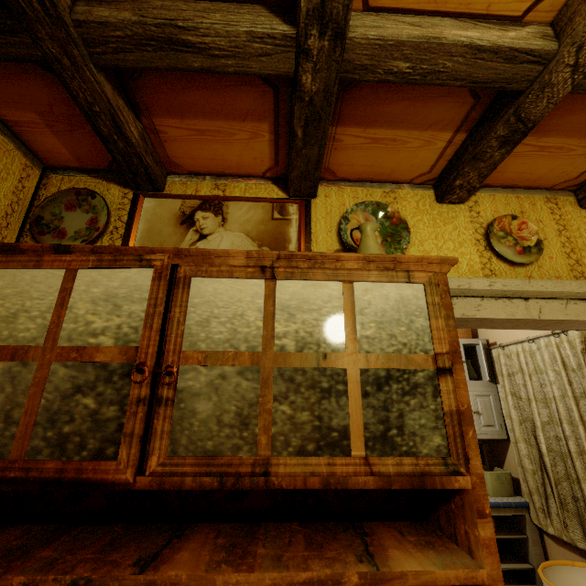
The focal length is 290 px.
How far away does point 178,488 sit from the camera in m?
0.75

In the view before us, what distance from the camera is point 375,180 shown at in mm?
1678

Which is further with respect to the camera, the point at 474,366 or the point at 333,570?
the point at 474,366

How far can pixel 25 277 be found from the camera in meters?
0.89

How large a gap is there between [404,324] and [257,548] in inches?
30.3

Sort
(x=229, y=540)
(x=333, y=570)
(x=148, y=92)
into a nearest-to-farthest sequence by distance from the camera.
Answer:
(x=333, y=570)
(x=229, y=540)
(x=148, y=92)

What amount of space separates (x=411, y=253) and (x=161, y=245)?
50.8 inches

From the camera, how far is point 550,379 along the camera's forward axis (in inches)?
106

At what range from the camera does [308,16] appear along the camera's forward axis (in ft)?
2.83

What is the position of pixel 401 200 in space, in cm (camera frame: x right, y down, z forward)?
(61, -52, 166)

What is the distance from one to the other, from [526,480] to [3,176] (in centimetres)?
465

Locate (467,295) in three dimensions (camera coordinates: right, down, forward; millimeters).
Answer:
(856, 11, 1438)

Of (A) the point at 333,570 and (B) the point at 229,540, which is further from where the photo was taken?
(B) the point at 229,540

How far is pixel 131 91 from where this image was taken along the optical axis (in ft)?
3.94

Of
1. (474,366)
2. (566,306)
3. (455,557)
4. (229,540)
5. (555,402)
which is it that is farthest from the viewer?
(474,366)

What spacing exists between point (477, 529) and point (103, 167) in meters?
2.16

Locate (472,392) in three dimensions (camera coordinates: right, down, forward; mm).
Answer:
(2092, 1155, 3406)

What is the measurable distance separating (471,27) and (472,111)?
389mm

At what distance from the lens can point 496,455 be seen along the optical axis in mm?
3469

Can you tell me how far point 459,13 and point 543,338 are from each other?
2.91m

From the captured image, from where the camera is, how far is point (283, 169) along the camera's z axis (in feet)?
5.26

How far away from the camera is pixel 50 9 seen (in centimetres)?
85

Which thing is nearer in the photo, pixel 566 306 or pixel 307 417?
pixel 307 417
